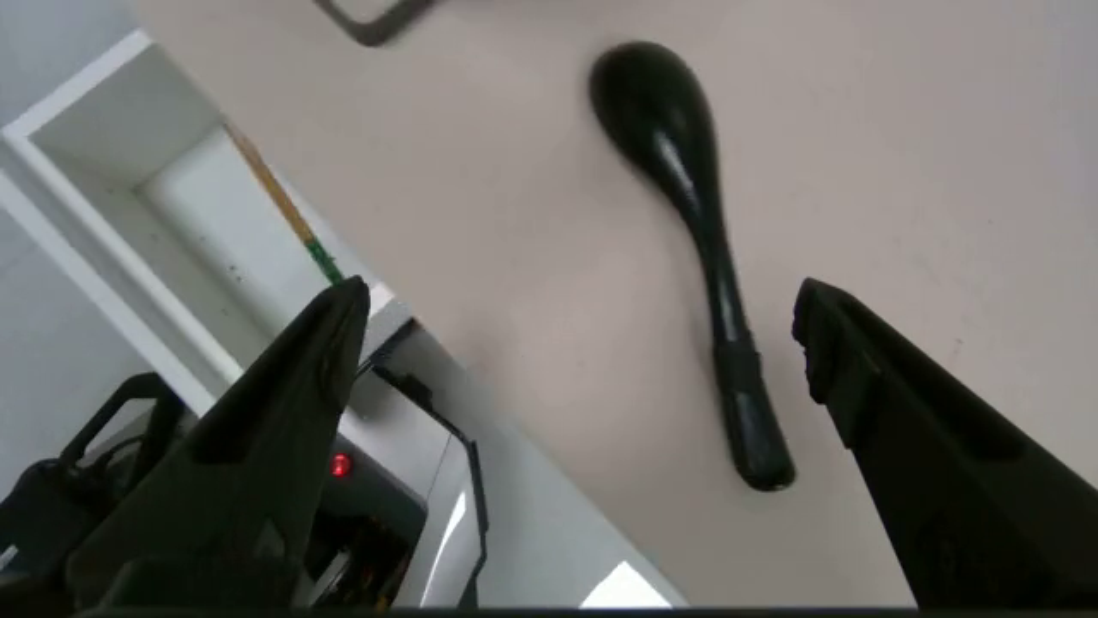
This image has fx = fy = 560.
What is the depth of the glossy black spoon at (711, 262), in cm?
19.6
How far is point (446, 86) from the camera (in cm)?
20.6
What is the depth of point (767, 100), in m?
0.217
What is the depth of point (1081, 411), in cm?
21.7
